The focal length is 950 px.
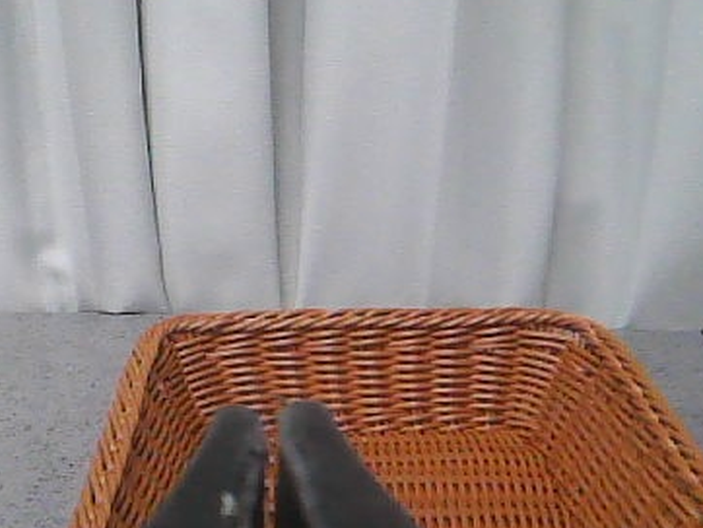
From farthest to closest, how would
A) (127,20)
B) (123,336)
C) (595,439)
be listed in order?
(123,336), (127,20), (595,439)

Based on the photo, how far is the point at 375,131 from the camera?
62.4 cm

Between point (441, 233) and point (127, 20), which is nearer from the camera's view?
point (127, 20)

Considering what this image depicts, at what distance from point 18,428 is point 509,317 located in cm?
27.8

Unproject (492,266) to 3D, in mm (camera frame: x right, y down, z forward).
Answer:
(96, 2, 667)

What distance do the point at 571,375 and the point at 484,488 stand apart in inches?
3.10

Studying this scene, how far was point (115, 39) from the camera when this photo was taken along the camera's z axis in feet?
1.942

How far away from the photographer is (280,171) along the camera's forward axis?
0.643 meters

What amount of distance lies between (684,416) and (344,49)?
11.63 inches

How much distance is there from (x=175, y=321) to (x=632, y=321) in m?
0.332

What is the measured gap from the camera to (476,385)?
0.519m

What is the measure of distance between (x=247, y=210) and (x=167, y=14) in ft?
0.452

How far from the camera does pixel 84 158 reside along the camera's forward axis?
61.7 cm

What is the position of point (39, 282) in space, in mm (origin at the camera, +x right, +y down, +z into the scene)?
(-223, 13, 669)

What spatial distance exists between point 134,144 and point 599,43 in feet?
1.013

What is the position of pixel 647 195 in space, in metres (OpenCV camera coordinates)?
(0.191, -0.045, 0.644)

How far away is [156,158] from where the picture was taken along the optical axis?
0.629 m

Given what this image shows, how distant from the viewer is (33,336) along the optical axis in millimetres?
636

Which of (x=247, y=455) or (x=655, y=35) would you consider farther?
(x=655, y=35)

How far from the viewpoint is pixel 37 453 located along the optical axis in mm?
506

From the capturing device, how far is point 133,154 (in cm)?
62.1

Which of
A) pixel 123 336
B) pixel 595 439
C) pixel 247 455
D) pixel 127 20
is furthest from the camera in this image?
pixel 123 336
